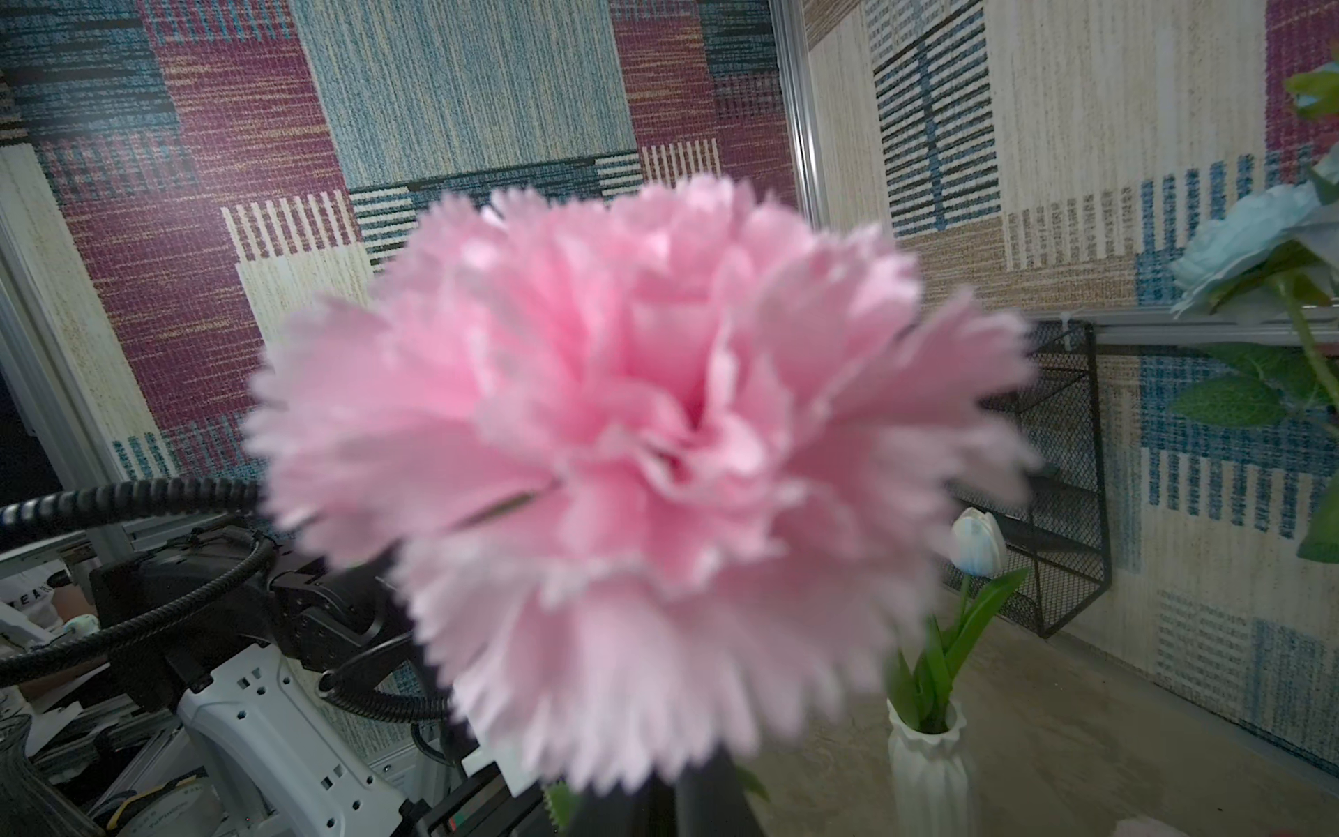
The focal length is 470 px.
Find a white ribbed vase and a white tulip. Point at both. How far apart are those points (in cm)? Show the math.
White ribbed vase: pixel (932, 762), depth ≈ 34.1 cm
White tulip: pixel (978, 538), depth ≈ 32.8 cm
Gap in the image plane ≈ 15.7 cm
Depth gap = 34.1 - 32.8 = 1.3 cm
Straight-line distance = sqrt(gap in the image plane^2 + depth gap^2) = sqrt(15.7^2 + 1.3^2) = 15.8 cm
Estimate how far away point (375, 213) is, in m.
0.612
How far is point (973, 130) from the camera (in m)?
0.561
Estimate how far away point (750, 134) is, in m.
0.780
